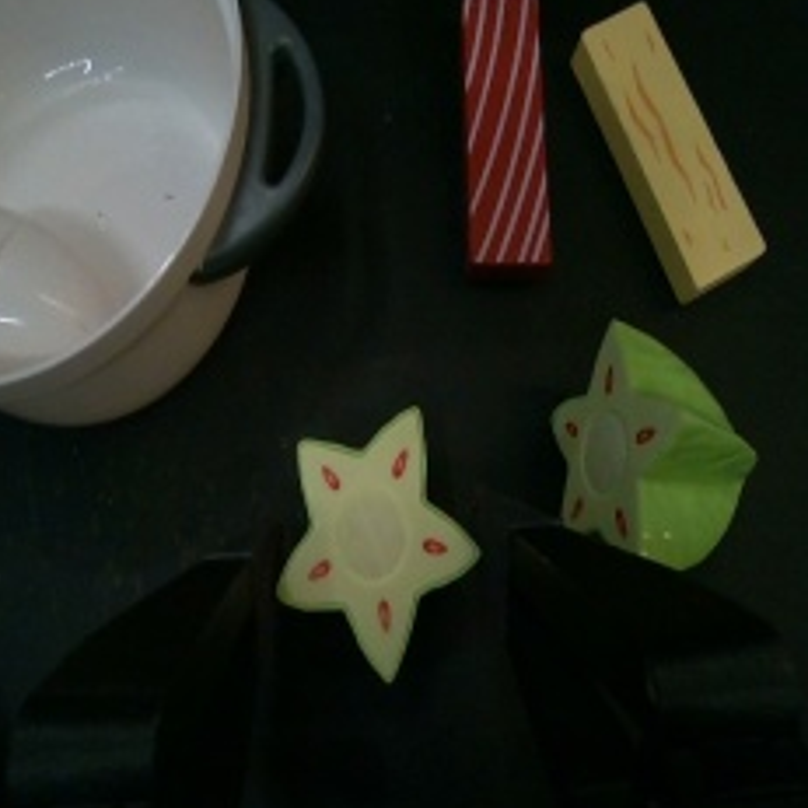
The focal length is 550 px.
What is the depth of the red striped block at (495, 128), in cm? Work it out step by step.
Real span ≈ 2.6 cm
Endpoints: (467, 130), (544, 126)
Apparent span = √((544 - 467)² + (130 - 126)²) = 77 px
Depth = focal length × real span / apparent span = 550 × 2.6 / 77 = 18.6 cm
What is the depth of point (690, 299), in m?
0.17
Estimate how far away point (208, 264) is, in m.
0.13
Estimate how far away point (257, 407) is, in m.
0.18
